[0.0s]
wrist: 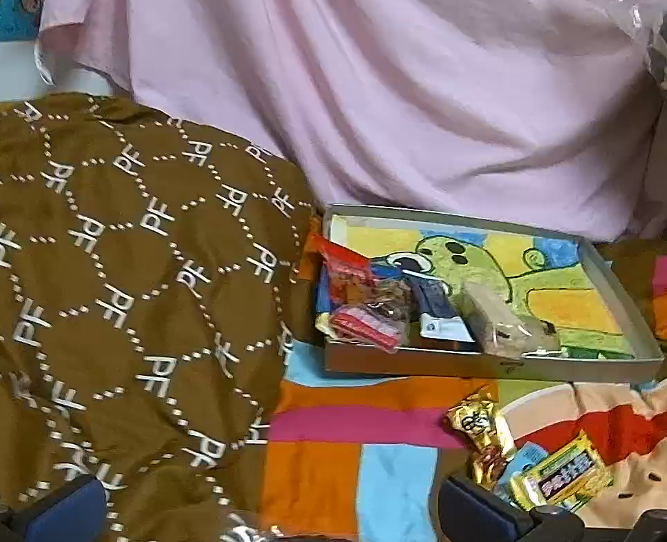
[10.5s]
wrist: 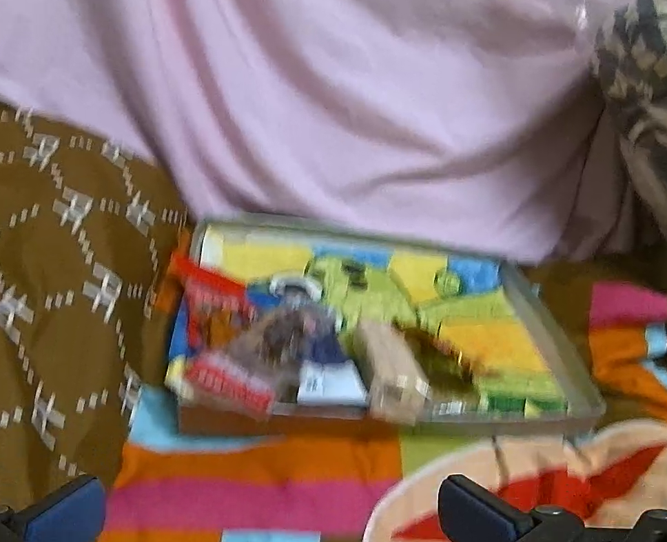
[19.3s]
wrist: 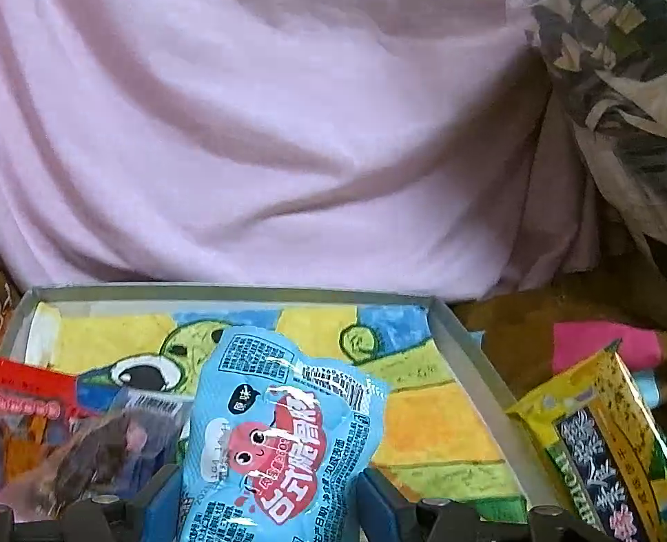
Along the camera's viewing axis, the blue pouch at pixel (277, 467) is 5.3 inches out.
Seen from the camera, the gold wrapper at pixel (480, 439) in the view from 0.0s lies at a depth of 15.5 inches.
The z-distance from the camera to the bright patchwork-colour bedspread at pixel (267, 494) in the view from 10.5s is 11.8 inches.
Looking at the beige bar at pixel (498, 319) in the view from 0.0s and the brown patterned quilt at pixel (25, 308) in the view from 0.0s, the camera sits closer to the brown patterned quilt.
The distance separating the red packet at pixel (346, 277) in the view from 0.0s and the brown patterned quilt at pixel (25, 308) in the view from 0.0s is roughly 12.0 inches.
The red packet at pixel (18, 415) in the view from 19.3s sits 10.1 inches from the camera.
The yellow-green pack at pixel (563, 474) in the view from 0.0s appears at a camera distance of 14.6 inches.
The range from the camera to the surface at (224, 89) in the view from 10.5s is 19.8 inches.
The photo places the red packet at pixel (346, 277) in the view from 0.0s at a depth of 20.5 inches.
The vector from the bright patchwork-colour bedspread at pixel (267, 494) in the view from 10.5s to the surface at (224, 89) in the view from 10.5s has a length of 15.5 inches.
